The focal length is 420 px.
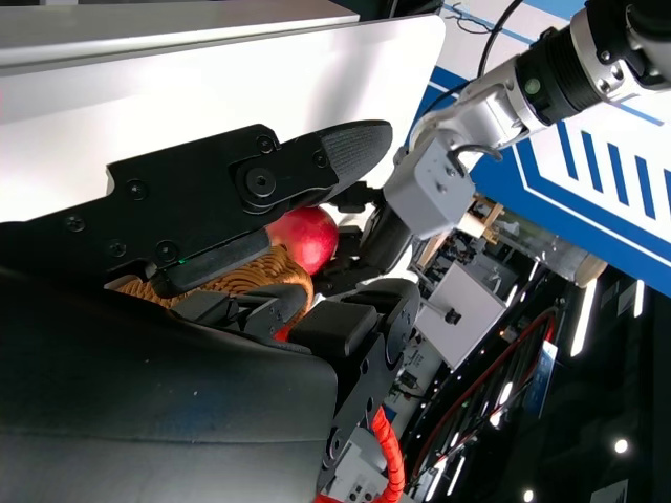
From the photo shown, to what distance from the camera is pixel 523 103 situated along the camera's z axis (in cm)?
32.7

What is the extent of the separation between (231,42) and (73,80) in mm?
101

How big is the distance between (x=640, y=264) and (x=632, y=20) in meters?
1.00

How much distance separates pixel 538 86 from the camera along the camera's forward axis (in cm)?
32.1

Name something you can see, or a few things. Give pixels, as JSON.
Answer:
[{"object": "apple", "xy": [309, 236]}]

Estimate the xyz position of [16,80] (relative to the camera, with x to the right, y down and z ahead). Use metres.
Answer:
(-0.129, -0.070, 0.164)

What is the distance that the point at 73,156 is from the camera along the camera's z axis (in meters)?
0.20

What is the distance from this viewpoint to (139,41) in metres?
0.20

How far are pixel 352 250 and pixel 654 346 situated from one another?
413.7 centimetres

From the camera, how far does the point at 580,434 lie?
351.0cm

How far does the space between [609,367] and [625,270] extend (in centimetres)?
335.6

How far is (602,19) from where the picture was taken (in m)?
0.28

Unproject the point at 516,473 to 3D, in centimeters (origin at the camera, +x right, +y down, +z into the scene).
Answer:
(167.2, 206.0, 384.4)

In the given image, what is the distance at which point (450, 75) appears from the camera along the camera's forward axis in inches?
42.92

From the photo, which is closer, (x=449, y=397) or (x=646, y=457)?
(x=646, y=457)

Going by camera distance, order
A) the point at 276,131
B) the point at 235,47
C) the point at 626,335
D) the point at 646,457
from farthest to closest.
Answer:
the point at 626,335
the point at 646,457
the point at 276,131
the point at 235,47

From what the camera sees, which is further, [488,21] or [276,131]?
[488,21]

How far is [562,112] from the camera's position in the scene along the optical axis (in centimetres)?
32.5
